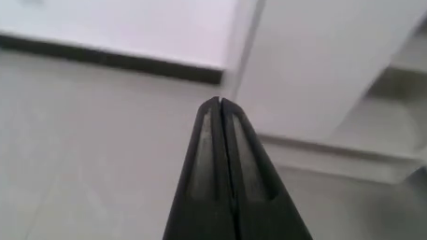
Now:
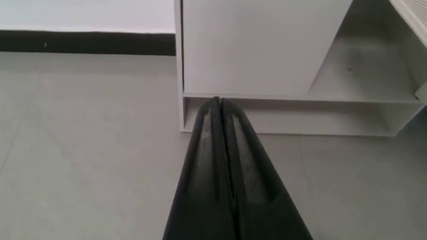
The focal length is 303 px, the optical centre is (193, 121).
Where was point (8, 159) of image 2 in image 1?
[68, 156]
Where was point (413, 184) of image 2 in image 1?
[406, 228]
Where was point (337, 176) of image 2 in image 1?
[342, 212]
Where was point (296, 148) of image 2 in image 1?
[310, 182]
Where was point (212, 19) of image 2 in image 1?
[266, 76]
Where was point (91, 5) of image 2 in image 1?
[153, 34]
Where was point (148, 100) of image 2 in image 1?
[188, 121]
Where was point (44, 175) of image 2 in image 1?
[97, 174]
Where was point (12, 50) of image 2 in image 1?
[75, 60]
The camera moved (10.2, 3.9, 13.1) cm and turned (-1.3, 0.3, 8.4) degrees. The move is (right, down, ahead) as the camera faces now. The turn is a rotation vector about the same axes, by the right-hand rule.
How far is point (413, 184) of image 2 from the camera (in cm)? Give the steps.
Same point in image 1: (406, 228)
Lens distortion: too large to triangulate
Estimated depth: about 71.0 cm
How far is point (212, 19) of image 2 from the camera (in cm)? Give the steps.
Same point in image 1: (266, 76)
Lens distortion: small
Without the rotation = (266, 76) rotated by (1.3, -0.3, -8.4) degrees = (257, 59)
Parallax in x = 257 - 212 = 45 px
Pixels from centre = 257 - 193 = 64 px
Depth = (focal length * move right - pixels from centre * move ahead) / parallax = (303 * 10.2 - 64 * 13.1) / 45 = (3090.6 - 838.4) / 45 = 2252.2 / 45 = 50.0 cm
